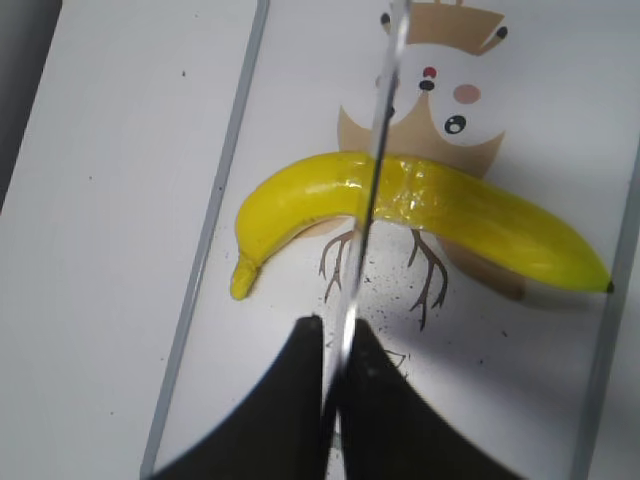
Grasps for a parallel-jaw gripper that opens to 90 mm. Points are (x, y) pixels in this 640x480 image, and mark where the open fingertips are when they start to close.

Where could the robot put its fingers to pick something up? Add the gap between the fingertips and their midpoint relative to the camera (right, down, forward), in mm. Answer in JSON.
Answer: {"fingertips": [[393, 141], [398, 253]], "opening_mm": 60, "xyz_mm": [38, -15, 258]}

